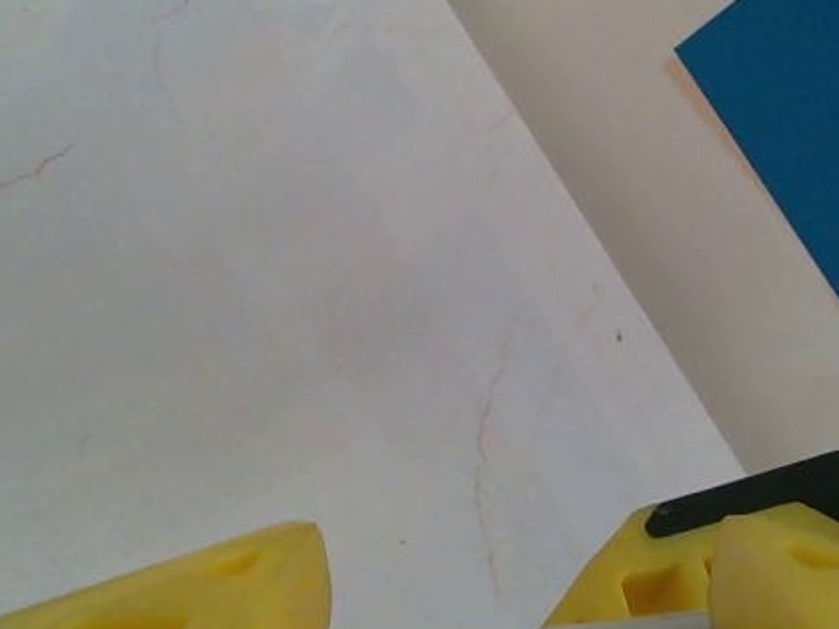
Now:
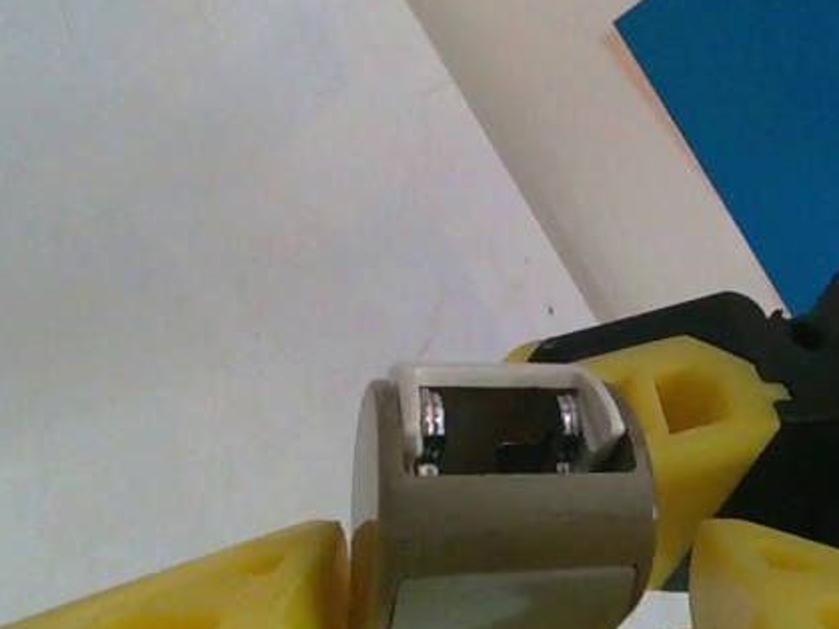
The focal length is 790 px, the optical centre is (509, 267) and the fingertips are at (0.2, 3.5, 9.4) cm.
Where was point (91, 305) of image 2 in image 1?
[189, 347]
